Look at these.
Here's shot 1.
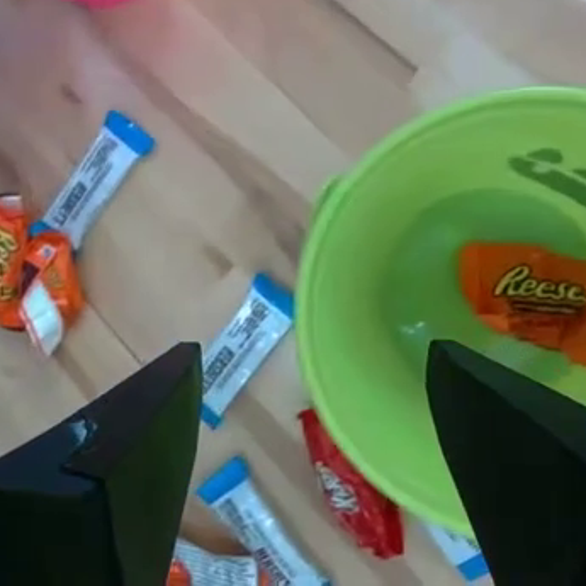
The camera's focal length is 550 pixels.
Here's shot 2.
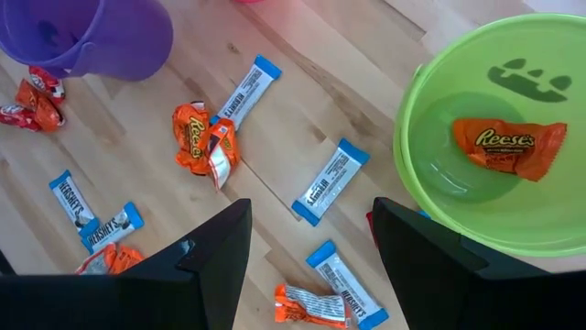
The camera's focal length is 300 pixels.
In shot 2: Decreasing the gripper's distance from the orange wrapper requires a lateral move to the right.
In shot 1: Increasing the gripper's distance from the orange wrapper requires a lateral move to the left.
